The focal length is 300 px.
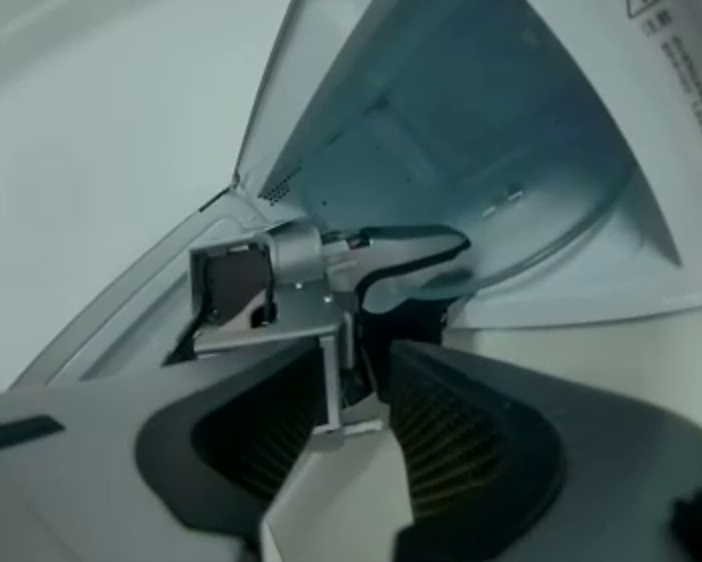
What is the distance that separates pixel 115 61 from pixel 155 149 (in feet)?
0.77

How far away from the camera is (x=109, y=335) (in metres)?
0.23

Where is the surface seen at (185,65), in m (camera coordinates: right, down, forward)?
(-0.360, -0.427, 0.478)

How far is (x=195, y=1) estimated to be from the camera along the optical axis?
18.58 inches

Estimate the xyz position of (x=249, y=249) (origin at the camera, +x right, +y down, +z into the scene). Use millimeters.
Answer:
(-64, -18, 187)

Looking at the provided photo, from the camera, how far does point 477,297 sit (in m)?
0.22

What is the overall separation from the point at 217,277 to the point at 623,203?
0.27 metres

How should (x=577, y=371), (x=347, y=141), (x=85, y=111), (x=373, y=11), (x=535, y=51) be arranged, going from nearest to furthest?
(x=373, y=11) → (x=577, y=371) → (x=535, y=51) → (x=347, y=141) → (x=85, y=111)

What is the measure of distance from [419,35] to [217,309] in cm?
34.9

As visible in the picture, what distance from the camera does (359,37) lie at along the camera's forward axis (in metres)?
0.10

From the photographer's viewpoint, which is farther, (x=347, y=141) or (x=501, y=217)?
(x=347, y=141)

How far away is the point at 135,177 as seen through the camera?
45.5cm

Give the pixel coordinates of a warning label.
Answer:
(651, 19)

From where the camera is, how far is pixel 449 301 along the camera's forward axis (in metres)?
0.22

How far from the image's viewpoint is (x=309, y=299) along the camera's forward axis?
163mm

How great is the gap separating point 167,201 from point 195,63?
310 mm

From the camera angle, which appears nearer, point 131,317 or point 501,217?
point 131,317

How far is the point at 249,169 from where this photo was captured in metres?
0.25
